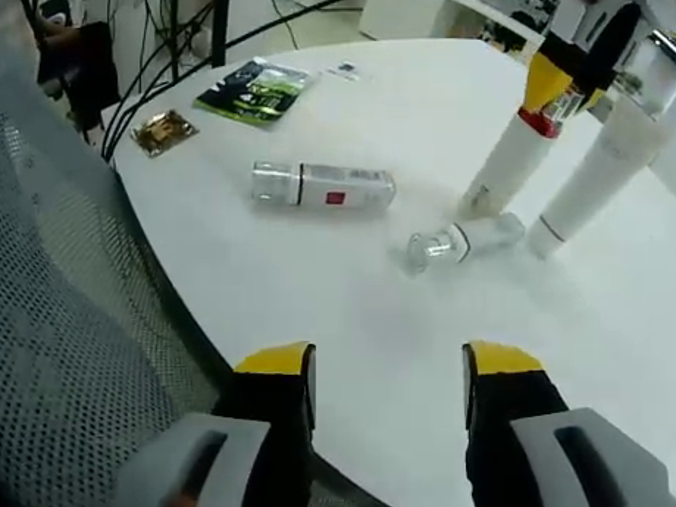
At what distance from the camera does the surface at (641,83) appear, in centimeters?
234.5 centimeters
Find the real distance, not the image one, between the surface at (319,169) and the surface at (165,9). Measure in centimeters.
196.5 centimeters
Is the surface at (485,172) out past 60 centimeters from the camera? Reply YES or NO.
NO
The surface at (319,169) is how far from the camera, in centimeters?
24.6 centimeters
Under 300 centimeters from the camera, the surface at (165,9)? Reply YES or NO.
YES
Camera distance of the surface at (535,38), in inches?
64.4 inches
